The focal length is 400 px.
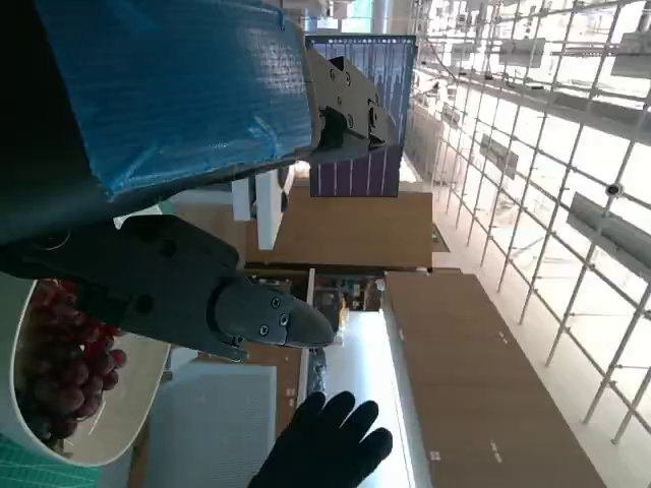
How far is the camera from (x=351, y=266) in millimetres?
2915

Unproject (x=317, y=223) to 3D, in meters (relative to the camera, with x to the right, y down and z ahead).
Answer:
(-0.046, -0.174, 2.964)

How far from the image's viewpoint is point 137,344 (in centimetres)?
43.5

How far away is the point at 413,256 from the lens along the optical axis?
2.902 meters

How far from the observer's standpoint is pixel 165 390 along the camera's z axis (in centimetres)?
100.4

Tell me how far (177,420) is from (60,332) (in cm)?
77.8

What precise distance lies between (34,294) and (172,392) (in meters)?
0.795

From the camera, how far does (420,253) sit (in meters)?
2.908

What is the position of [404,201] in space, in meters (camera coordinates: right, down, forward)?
(0.601, -0.336, 2.992)

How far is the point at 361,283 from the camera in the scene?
286.8cm

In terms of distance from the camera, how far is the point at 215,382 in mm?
1003

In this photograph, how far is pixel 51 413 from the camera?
30.8cm

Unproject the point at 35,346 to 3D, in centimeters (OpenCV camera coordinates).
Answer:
(-22.1, 7.6, 30.2)

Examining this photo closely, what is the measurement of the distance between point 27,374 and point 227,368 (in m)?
0.749

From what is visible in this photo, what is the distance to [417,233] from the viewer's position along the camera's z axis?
2.941 metres
